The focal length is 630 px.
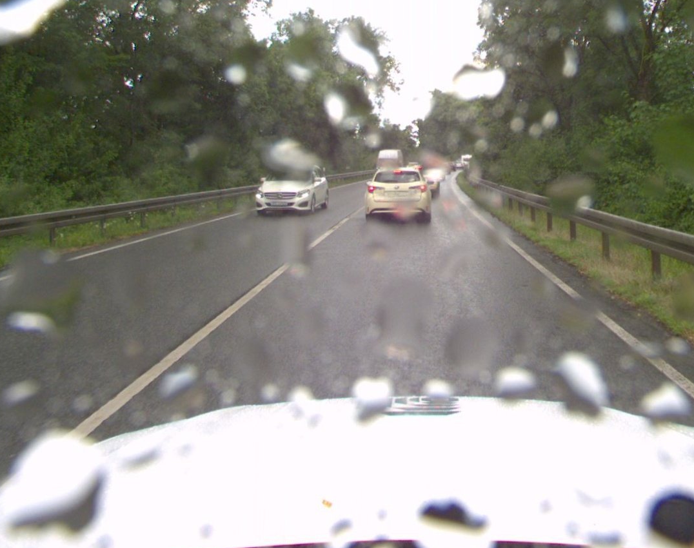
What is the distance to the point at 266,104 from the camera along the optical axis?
36.9 metres

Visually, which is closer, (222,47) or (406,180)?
(406,180)

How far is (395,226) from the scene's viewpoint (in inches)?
597

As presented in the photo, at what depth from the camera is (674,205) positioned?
1097 cm

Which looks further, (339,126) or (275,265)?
(339,126)

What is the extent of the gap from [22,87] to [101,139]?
15.5 ft

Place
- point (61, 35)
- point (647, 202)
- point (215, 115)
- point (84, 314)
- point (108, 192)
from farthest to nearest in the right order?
point (215, 115), point (108, 192), point (61, 35), point (647, 202), point (84, 314)

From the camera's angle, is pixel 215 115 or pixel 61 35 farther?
pixel 215 115

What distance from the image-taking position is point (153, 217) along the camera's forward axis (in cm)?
1898

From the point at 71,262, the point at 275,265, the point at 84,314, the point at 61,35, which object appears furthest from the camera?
the point at 61,35

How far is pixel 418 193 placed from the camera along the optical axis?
15.7 m

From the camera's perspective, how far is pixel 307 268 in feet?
30.7

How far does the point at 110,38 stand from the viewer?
20.9 metres

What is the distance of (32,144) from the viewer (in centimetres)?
1674

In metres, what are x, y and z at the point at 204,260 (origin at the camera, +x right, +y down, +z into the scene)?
(-2.28, -0.27, 10.53)

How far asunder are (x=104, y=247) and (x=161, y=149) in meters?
13.7

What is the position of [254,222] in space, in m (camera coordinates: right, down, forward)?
(-2.47, -1.45, 17.38)

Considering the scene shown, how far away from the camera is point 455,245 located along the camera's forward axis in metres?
11.5

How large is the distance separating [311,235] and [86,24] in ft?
36.1

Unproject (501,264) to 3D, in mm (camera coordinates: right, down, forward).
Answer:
(2315, -151, 9255)

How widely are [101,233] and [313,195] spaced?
7.33 metres

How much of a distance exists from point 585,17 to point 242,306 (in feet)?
46.2

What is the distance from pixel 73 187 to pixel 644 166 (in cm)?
1458
